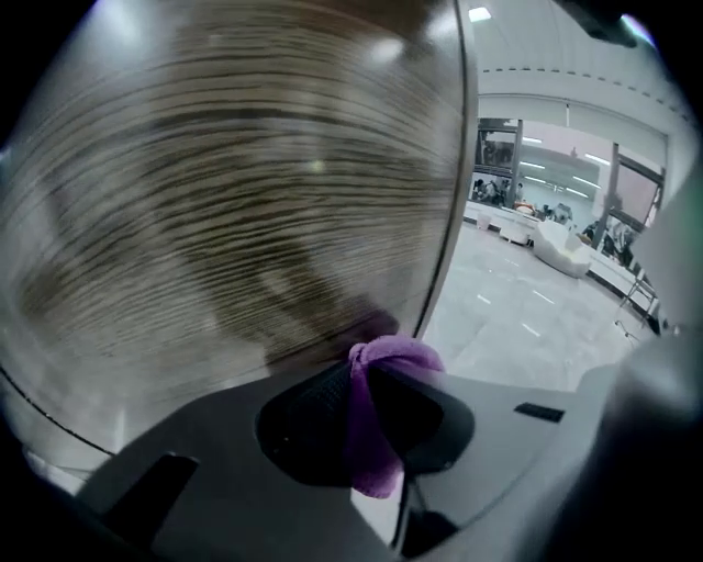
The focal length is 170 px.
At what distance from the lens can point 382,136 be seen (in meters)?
0.050

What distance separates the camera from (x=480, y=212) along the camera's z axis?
2.529 metres

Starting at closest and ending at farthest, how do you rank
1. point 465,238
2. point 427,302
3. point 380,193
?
point 380,193
point 427,302
point 465,238

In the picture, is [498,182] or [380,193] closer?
[380,193]

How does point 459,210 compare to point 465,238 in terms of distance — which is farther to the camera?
point 465,238

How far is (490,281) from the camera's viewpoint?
2.891 feet

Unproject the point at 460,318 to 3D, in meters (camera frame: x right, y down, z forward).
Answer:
(0.436, 0.159, 0.609)

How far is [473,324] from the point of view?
0.582m

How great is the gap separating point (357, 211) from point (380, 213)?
12 millimetres

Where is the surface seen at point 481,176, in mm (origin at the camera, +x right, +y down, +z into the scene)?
(2436, -2009, 2420)

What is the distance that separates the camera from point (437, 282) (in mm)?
128

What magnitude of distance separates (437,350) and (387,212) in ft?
1.811

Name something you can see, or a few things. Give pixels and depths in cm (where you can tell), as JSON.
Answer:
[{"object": "cloth", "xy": [388, 353], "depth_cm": 10.7}, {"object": "wood-grained cabinet door", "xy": [219, 209]}]

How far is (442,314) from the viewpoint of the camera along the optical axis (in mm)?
630

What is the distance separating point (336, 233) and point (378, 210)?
0.021 m

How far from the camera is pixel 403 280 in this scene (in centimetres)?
9.8

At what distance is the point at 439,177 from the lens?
0.244ft

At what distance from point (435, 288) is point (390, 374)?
0.269ft
